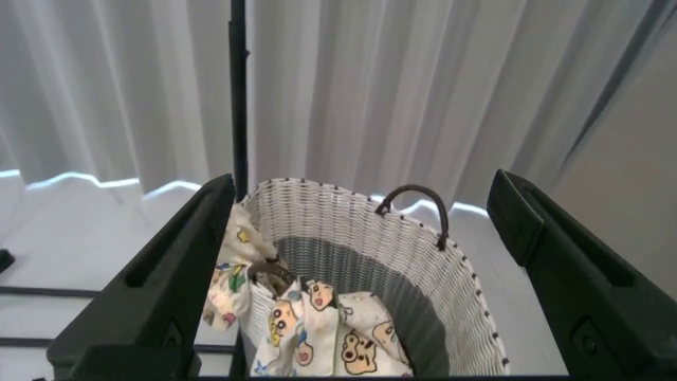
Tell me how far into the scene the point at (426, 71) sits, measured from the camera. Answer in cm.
116.5 centimetres

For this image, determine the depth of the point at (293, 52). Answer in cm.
110.5 centimetres

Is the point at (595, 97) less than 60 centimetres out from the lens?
Nope

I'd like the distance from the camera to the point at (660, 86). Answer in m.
0.932 metres

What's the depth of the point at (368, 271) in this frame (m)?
0.766 metres

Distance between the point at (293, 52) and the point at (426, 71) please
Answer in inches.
17.9 inches

